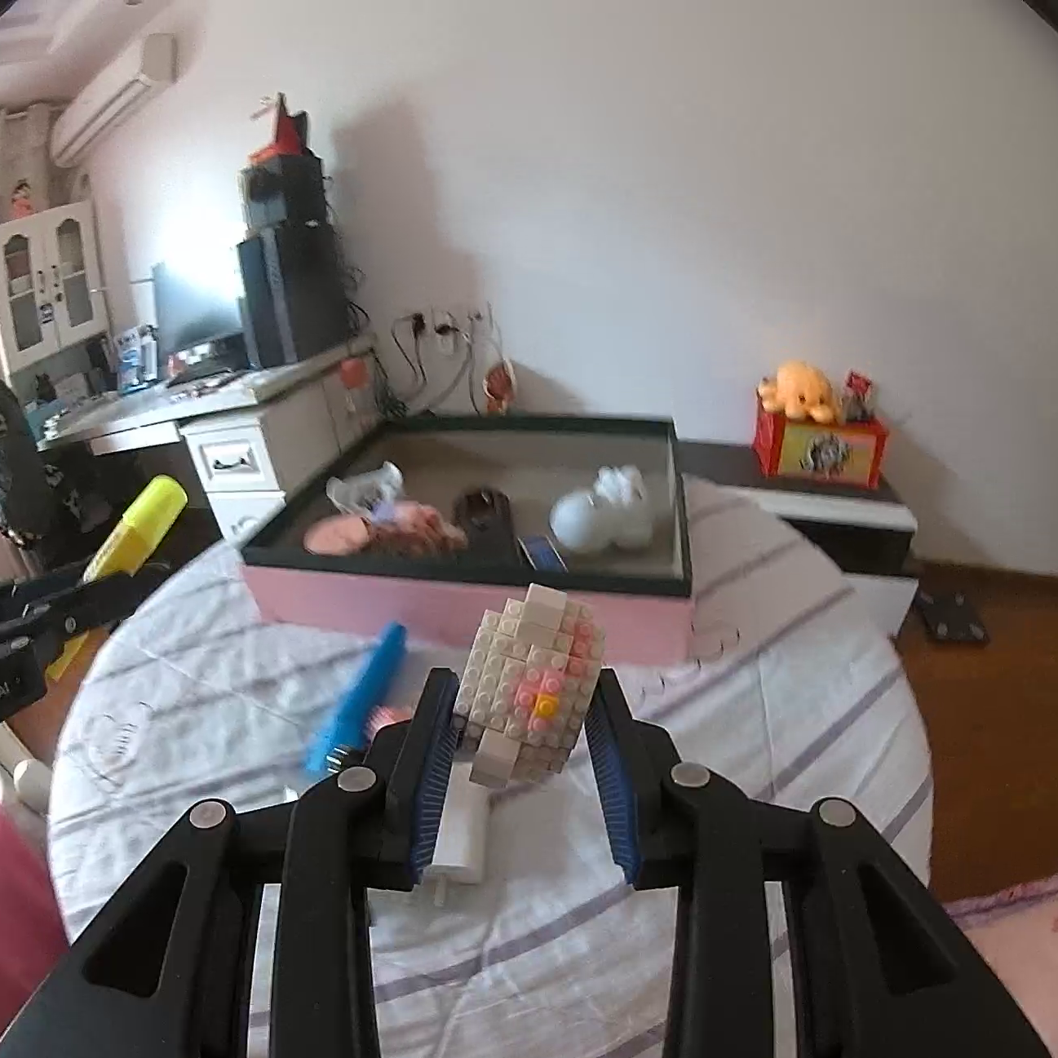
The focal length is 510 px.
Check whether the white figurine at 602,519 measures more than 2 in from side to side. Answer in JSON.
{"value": true}

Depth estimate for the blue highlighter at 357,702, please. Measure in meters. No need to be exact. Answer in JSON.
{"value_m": 0.23}

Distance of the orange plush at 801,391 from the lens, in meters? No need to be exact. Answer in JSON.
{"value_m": 0.97}

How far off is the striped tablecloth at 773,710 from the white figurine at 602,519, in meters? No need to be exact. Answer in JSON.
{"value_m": 0.16}

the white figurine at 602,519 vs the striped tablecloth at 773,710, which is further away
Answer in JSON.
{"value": "white figurine"}

